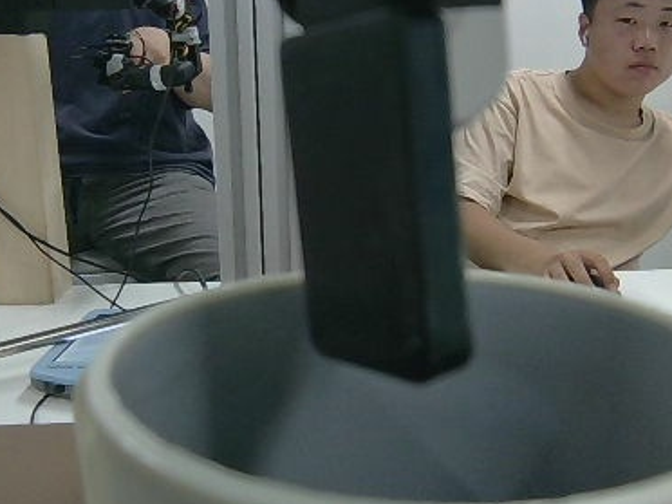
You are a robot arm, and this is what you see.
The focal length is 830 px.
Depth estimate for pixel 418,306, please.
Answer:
12.3 centimeters
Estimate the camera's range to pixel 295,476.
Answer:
14.5 centimeters
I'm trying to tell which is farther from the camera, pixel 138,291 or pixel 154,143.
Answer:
pixel 154,143
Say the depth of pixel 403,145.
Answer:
12.1 centimeters
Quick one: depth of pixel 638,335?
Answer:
13.4 centimeters
